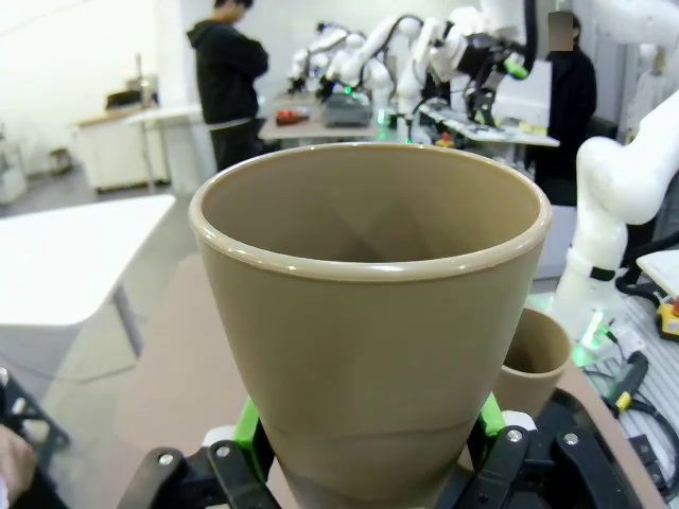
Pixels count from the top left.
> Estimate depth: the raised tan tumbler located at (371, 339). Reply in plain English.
That's 6.0 cm.
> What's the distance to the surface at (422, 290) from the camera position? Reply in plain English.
I'd say 5.6 cm.
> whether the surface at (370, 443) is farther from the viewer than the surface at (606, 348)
nope
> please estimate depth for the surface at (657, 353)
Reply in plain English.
Around 62.2 cm.
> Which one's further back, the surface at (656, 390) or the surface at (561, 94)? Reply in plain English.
The surface at (561, 94).
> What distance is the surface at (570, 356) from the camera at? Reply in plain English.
The surface at (570, 356) sits about 25.5 cm away.
